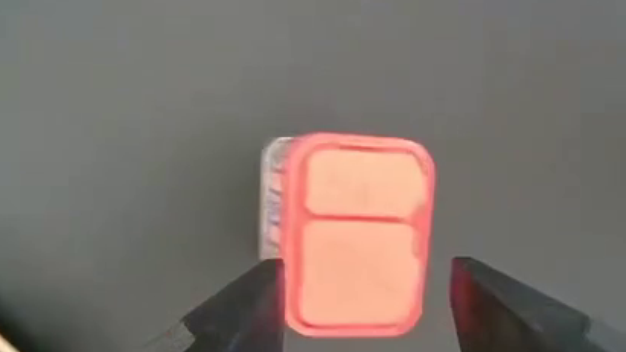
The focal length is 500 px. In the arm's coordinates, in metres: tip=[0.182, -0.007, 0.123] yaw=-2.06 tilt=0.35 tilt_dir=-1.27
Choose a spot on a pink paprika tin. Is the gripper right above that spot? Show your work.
Pink paprika tin: pixel (349, 235)
Where the gripper would land: (310, 242)
Offset right in the image ~ 0.013 m
Offset up in the image ~ 0.003 m
Image right, in the arm's axes = (cos(yaw), sin(yaw)) = (cos(-2.06), sin(-2.06)) = (-0.470, -0.883)
Image up, in the arm's axes = (-sin(yaw), cos(yaw)) = (0.883, -0.470)
Move = offset right * image right + offset up * image up = 0.013 * (-0.470, -0.883) + 0.003 * (0.883, -0.470) = (-0.003, -0.013) m
Target = tip + move = (0.182, -0.007) + (-0.003, -0.013) = (0.179, -0.020) m
Length of the move = sqrt((-0.003)**2 + (-0.013)**2) = 0.013 m
Lined up (within 0.02 m)? 0.013 < 0.02, so yes
